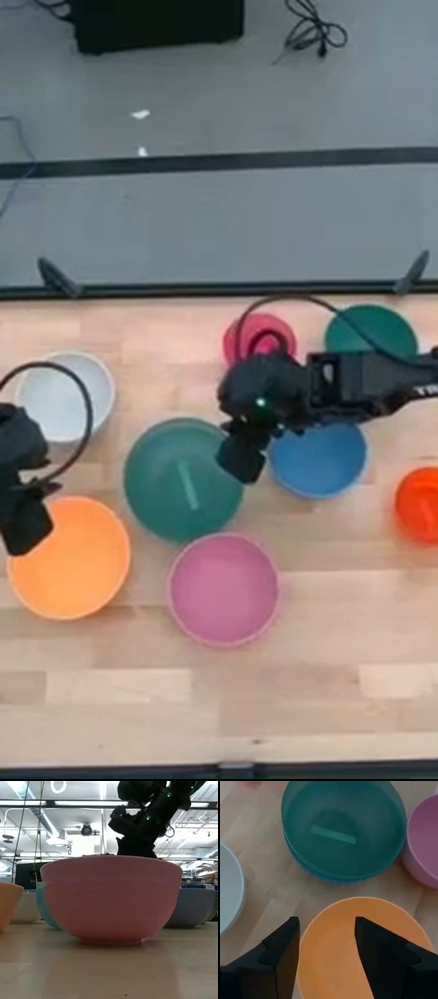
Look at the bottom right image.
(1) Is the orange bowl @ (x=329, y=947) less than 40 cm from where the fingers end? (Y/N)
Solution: Y
